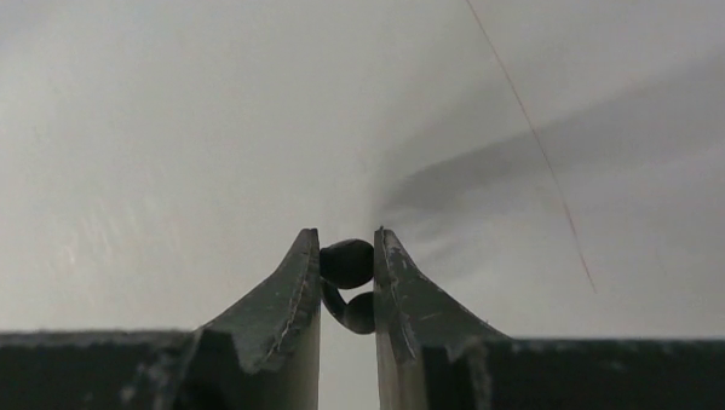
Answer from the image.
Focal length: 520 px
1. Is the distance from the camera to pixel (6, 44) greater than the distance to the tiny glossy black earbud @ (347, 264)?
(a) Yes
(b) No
a
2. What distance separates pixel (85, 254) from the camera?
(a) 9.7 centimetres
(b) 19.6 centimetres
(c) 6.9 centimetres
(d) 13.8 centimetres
b
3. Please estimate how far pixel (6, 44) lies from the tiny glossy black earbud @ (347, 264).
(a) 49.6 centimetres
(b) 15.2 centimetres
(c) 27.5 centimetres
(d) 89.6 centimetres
b
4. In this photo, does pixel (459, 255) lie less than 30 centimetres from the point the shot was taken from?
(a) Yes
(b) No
a
